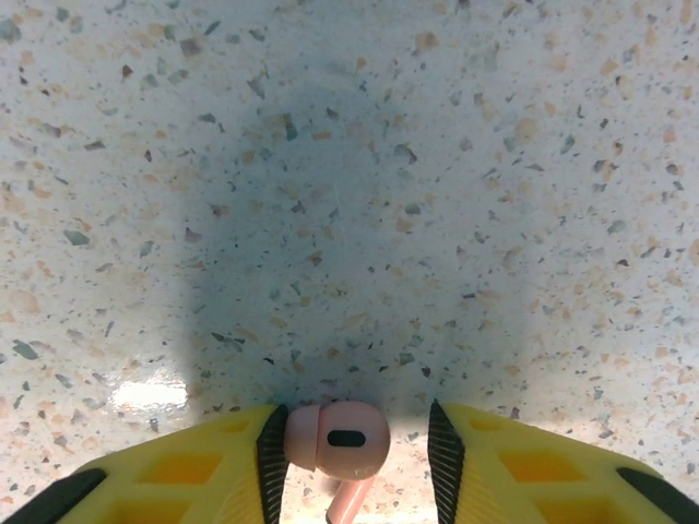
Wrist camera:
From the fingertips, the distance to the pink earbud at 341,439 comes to 0.3 in.
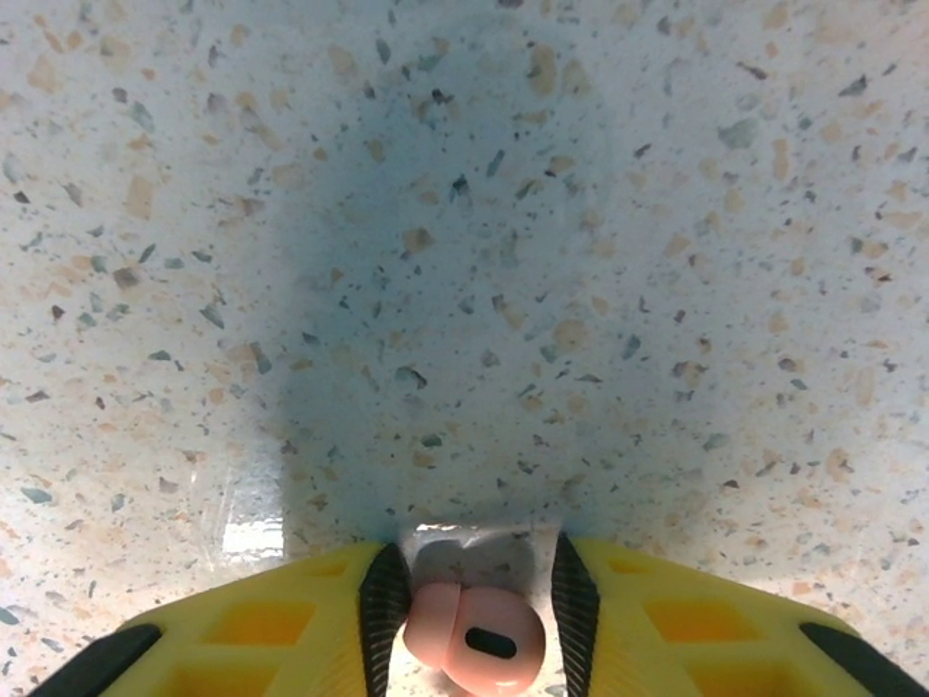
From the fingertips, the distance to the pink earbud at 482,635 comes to 0.4 in.
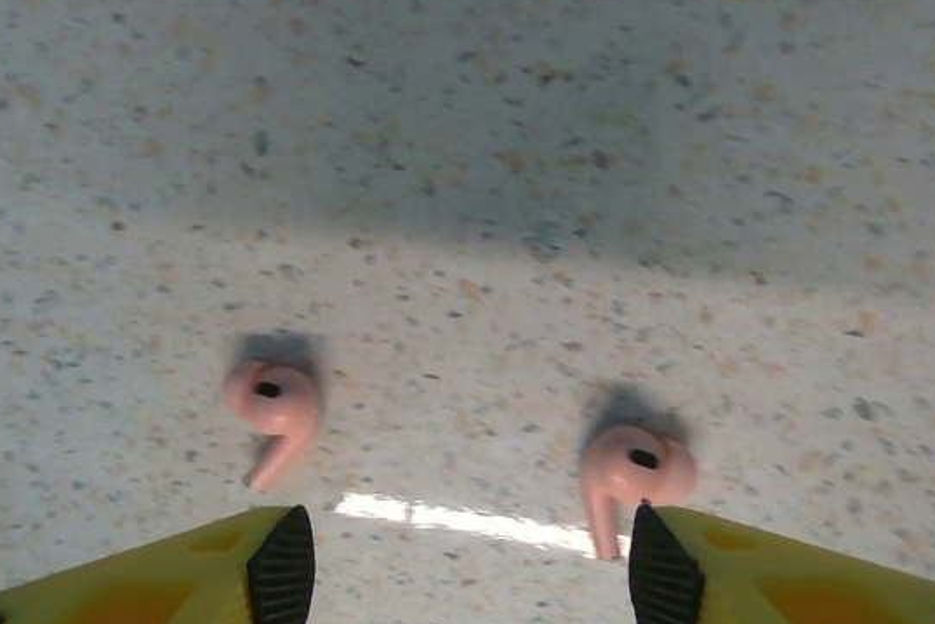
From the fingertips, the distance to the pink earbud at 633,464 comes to 2.0 in.
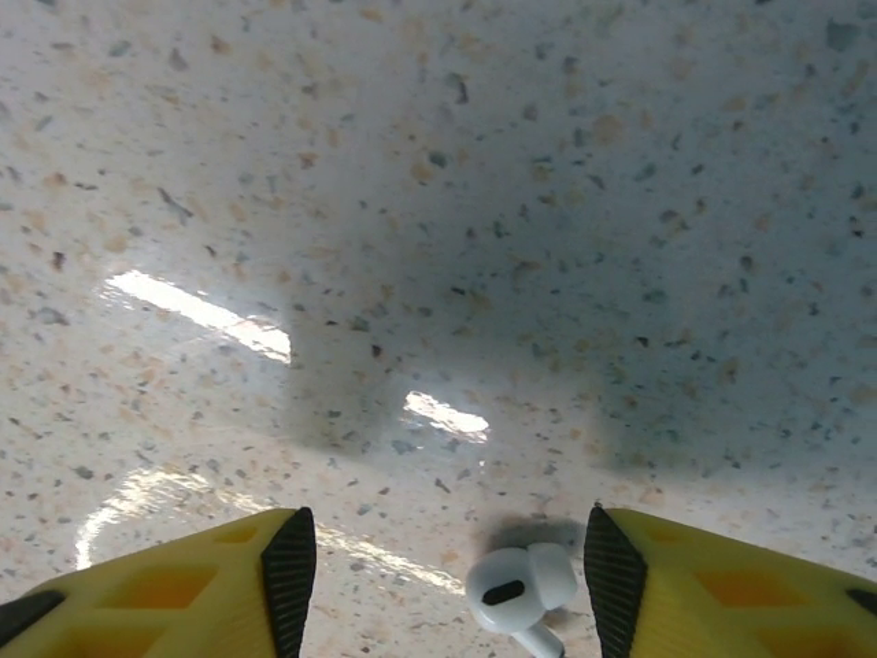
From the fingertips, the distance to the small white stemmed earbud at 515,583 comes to 0.8 in.
